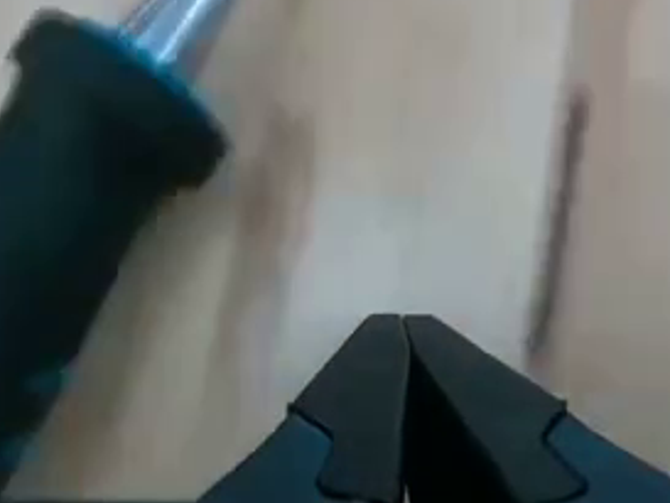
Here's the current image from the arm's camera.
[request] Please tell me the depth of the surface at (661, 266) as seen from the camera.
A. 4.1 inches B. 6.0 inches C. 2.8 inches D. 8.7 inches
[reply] A
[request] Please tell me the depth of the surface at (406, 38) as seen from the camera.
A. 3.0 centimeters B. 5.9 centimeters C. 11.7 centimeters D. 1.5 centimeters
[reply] C
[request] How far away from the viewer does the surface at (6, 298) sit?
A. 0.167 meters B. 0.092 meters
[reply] B
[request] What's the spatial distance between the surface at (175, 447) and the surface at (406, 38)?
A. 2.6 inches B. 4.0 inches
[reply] A
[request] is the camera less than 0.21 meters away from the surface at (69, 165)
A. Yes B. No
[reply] A
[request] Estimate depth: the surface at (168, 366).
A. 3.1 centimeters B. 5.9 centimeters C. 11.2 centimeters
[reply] C
